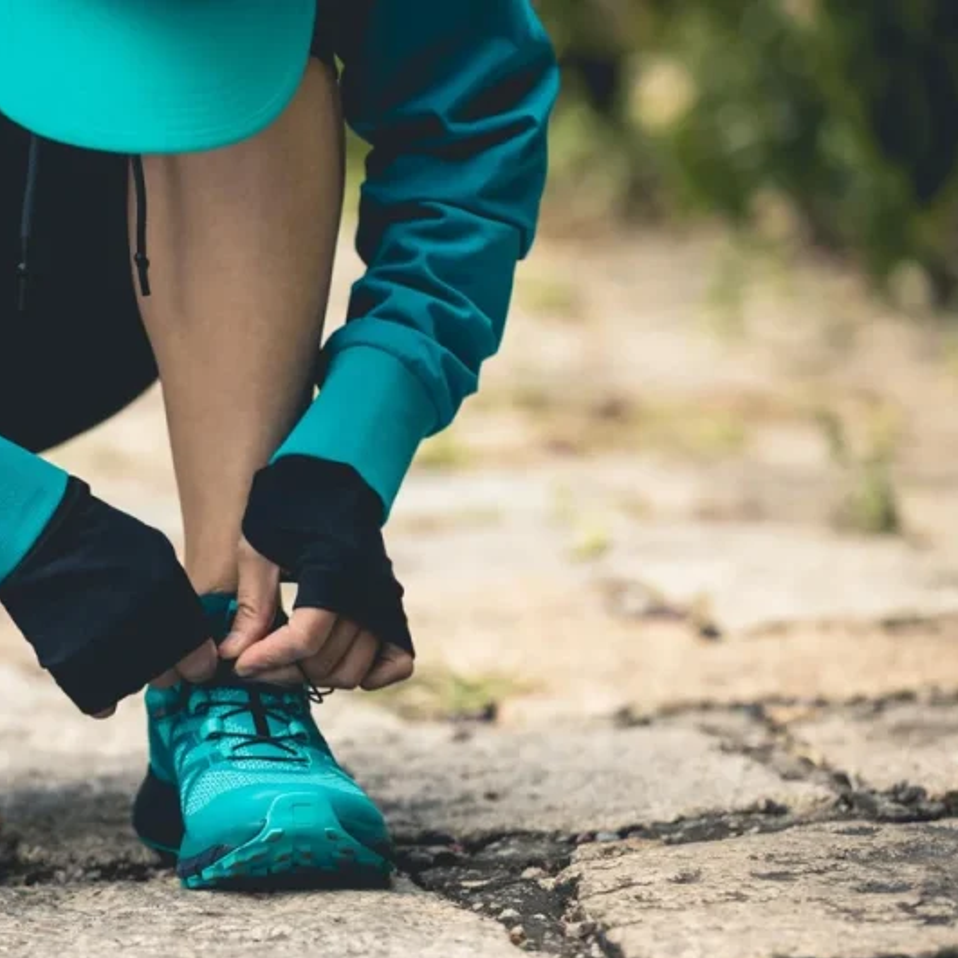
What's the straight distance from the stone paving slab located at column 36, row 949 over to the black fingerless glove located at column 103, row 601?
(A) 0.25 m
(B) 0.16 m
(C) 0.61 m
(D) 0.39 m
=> B
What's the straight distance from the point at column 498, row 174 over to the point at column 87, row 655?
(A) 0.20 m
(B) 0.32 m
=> B
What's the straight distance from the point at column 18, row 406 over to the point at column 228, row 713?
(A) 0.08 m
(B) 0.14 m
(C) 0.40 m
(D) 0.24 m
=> D
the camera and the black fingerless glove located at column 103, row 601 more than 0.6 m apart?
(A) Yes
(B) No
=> A
